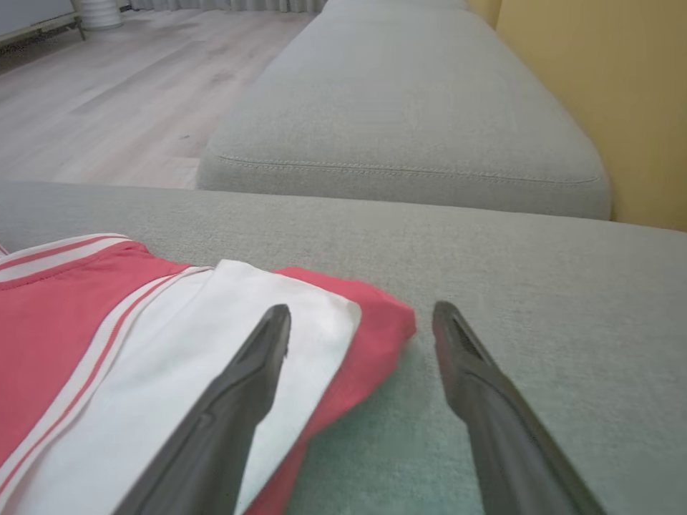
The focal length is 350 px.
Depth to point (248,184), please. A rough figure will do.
approx. 0.45 metres

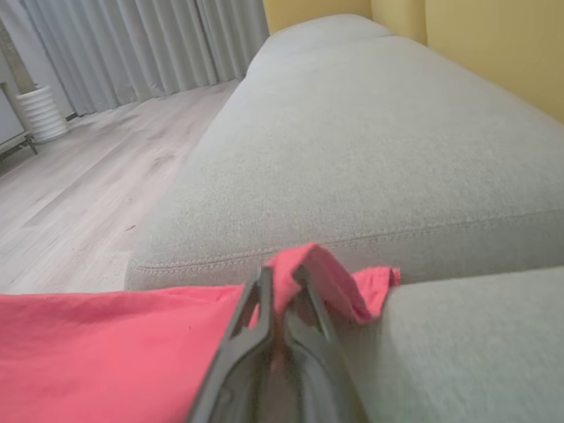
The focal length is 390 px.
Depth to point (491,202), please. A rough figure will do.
approx. 0.36 metres

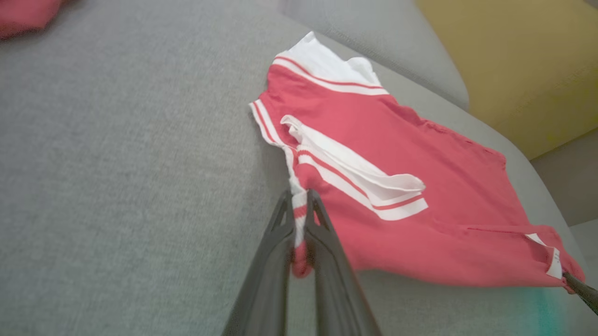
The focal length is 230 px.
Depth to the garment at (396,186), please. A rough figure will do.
approx. 0.21 metres

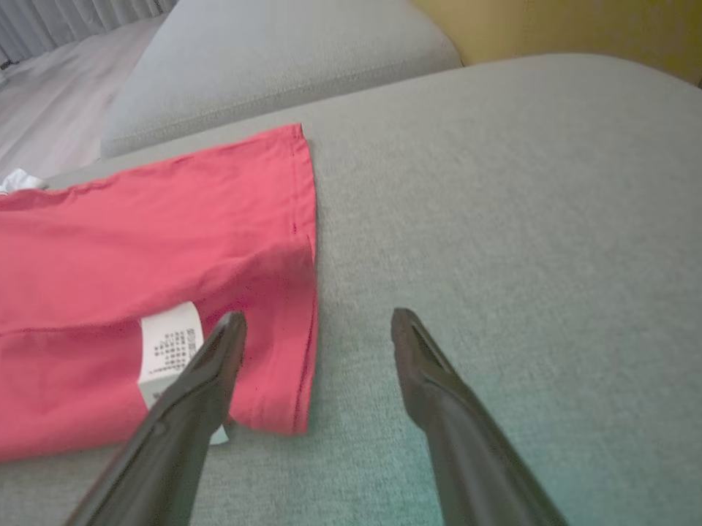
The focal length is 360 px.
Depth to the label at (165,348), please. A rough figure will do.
approx. 0.14 metres

